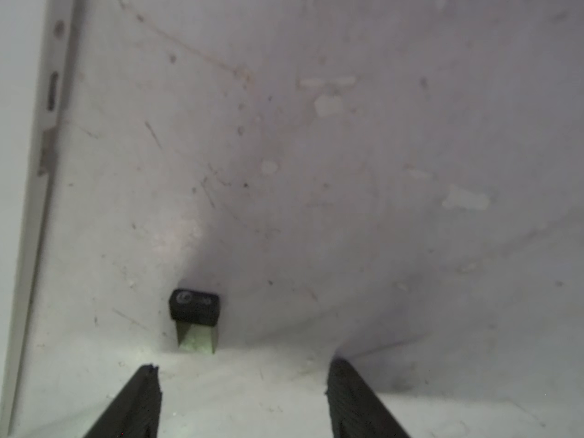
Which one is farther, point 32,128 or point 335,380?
point 335,380

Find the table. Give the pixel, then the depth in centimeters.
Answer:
(427, 171), 7.3 centimeters

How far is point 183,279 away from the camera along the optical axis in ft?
0.291

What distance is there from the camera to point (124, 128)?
0.226 feet

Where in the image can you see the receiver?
(195,318)

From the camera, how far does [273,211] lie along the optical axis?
78mm

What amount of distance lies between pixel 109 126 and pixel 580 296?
0.118 metres

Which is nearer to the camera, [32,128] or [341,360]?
[32,128]

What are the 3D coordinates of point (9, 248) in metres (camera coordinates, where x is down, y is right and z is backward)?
(0.007, -0.074, -0.071)

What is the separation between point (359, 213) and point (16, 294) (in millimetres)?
98

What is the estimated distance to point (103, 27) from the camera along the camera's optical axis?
0.059m

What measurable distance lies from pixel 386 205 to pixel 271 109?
0.034 metres

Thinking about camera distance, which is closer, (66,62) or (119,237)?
(66,62)

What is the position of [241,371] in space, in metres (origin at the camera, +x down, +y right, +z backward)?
(0.047, -0.018, -0.104)

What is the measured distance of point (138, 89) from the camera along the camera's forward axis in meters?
0.065

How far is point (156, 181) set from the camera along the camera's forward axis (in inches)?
2.96

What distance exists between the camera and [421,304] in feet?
0.291

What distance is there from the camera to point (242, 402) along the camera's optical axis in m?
0.111

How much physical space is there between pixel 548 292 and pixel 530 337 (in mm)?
13
